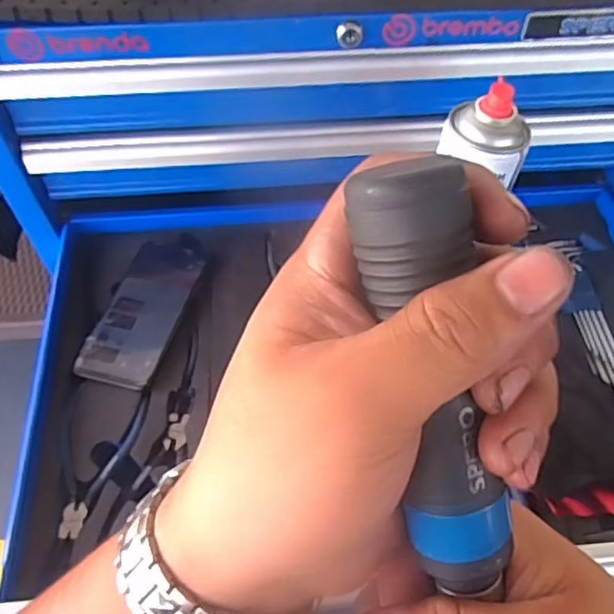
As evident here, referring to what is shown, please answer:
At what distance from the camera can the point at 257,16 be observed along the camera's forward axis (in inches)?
19.14

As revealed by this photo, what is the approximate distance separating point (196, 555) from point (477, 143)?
14.85 inches

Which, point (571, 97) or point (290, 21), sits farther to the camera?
point (571, 97)

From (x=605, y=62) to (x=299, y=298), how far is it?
54.1 cm

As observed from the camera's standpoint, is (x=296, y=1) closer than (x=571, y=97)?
Yes

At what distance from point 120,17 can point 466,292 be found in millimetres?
443

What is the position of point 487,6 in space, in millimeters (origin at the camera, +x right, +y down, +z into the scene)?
(145, -237, 499)

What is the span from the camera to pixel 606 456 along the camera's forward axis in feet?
1.650

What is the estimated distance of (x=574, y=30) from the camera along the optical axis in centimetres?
51.2

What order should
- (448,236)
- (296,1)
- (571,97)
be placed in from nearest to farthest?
1. (448,236)
2. (296,1)
3. (571,97)

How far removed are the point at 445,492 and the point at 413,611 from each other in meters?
0.042

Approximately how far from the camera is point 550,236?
0.678 metres

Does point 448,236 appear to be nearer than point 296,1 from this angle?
Yes

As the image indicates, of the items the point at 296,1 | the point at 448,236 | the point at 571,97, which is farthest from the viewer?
the point at 571,97

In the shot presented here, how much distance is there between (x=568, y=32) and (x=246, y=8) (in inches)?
10.35

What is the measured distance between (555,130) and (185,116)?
0.391m

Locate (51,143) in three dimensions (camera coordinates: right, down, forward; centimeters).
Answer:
(-24.2, -15.4, 60.9)

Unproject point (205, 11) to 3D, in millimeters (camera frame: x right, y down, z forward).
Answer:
(-75, -222, 486)

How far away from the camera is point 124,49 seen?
0.502 meters

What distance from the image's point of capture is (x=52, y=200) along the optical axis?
2.106 ft

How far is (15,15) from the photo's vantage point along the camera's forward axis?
0.474 metres

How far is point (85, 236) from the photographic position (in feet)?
2.136

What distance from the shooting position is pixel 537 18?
1.651 ft
